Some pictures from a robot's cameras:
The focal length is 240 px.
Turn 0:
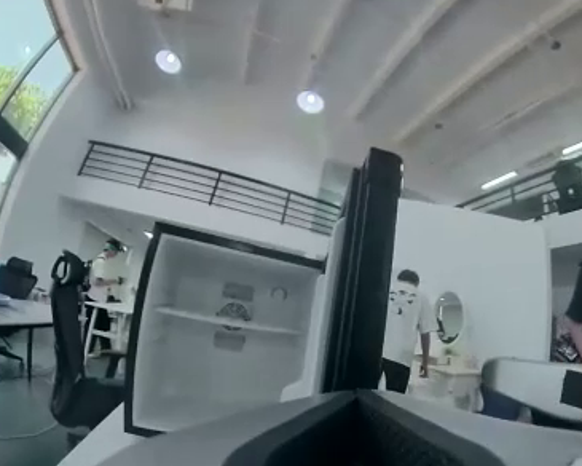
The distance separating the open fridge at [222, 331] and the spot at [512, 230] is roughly 2.43 meters.
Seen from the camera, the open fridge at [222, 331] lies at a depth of 0.68 meters.
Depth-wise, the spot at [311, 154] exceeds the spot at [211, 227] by 0.76 meters.
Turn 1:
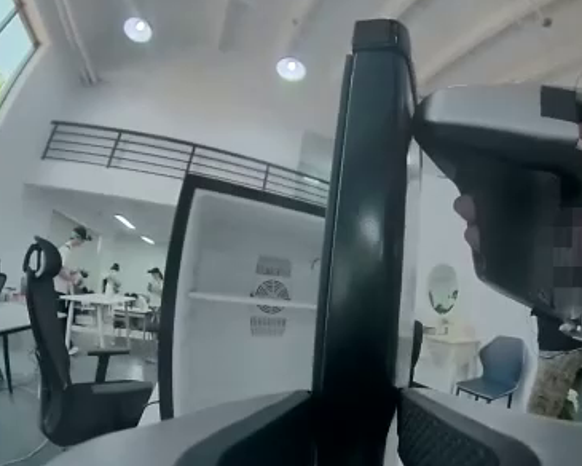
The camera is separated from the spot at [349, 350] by 0.09 meters.
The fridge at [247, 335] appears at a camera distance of 0.54 meters.
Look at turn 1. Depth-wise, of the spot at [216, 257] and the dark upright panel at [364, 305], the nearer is the dark upright panel at [364, 305].
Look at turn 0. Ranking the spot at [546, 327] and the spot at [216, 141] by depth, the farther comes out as the spot at [216, 141].
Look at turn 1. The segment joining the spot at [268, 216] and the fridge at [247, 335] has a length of 0.29 meters.
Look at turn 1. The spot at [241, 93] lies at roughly 4.93 meters from the camera.
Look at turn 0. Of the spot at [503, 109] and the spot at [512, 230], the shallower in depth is the spot at [512, 230].
